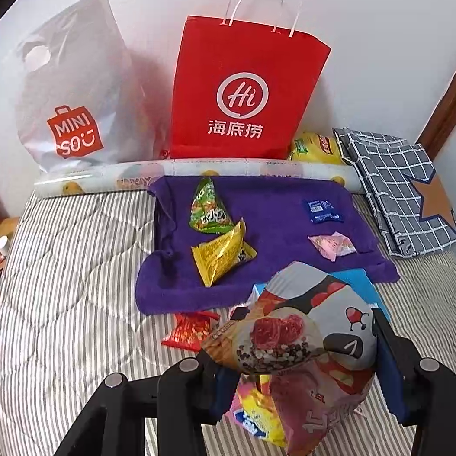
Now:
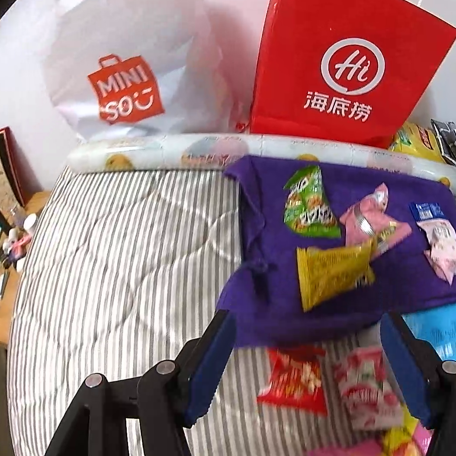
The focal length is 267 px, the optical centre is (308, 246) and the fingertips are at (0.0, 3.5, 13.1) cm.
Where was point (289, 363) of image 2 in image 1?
[185, 319]
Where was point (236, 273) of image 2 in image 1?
[148, 259]
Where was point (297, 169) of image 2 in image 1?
[198, 183]
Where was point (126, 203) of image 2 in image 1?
[78, 219]
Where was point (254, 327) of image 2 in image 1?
[160, 293]
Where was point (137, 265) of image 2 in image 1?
[86, 263]
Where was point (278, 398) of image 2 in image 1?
[175, 343]
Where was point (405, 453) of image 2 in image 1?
[272, 386]
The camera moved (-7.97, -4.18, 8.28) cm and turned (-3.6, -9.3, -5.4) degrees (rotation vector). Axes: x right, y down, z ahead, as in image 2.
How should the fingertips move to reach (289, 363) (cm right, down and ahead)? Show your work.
Same point in image 1: (185, 319)
Lens distortion: significant, but it mostly cancels in the depth
Corrected for the turn = (185, 319) rotated by (3.6, 9.3, 5.4) degrees = (231, 288)
Parallax in y = 288 - 363 = -75 px
Pixels from centre = 288 - 246 = 42 px
Depth = (focal length * move down - pixels from centre * move ahead) / parallax = (267 * (-4.18) - 42 * 8.28) / (-75) = (-1116.06 - 347.76) / (-75) = -1463.82 / (-75) = 19.5 cm
Right of the camera ≈ -1.5 cm
Down from the camera ≈ 9.3 cm
From the fingertips = (right, down, depth) - fingertips = (-1.5, 9.3, 19.5) - (0.0, 3.5, 13.1) = (-1.5, 5.8, 6.4) cm
Between the fingers? no
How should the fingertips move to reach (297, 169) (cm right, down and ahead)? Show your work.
Same point in image 1: (198, 183)
Lens distortion: too large to triangulate
Depth by eye ≈ 32.5 cm
Right of the camera ≈ -1.4 cm
Down from the camera ≈ -9.7 cm
From the fingertips = (right, down, depth) - fingertips = (-1.4, -9.7, 32.5) - (0.0, 3.5, 13.1) = (-1.4, -13.2, 19.4) cm
Between the fingers? no
